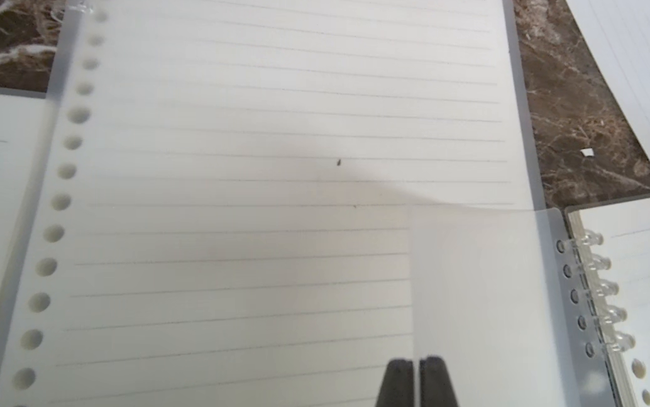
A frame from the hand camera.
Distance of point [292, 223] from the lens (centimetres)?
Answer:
Looks like 16.3 cm.
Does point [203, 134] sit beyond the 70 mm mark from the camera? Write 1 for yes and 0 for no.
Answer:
1
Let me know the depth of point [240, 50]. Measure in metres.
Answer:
Somewhere near 0.176 m.
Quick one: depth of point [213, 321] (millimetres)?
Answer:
155 mm from the camera.
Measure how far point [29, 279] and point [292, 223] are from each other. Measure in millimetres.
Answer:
It comes to 79 mm.
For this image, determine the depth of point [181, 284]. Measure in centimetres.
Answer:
I'd say 15.7 cm.
